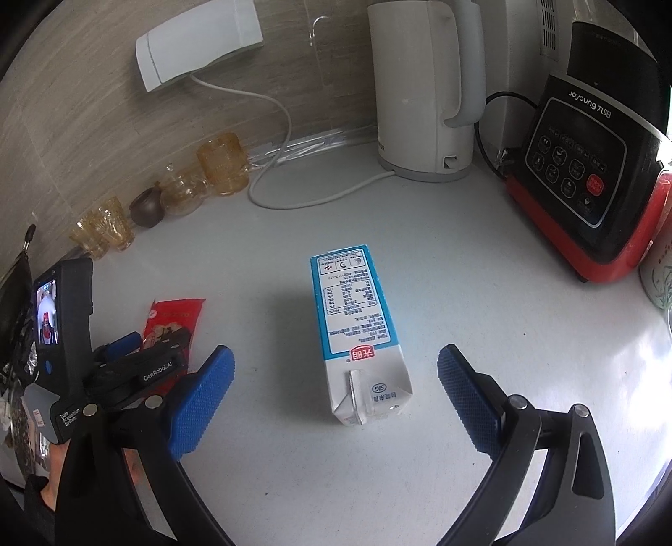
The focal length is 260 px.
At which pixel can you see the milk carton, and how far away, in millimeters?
(357, 336), 134 millimeters

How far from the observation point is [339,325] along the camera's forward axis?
0.458ft

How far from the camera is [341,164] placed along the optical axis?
38.5cm

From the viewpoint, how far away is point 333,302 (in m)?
0.15

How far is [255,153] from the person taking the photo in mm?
409

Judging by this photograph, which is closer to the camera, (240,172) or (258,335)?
(258,335)

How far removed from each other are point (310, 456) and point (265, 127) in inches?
18.09

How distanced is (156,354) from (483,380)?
0.20m

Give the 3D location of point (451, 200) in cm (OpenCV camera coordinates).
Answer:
(14.4, -9.3, 29.0)

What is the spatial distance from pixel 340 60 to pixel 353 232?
31.0 centimetres

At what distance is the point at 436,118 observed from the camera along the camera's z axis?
0.25 m

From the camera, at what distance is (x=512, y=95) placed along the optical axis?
21.2cm

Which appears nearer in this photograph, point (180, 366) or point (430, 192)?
point (180, 366)

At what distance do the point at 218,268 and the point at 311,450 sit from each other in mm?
221

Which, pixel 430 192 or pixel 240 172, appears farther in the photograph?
pixel 240 172

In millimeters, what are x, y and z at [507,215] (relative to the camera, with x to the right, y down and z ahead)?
(211, -75, 261)

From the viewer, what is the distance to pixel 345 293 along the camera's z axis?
5.99 inches

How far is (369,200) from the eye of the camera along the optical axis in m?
0.31
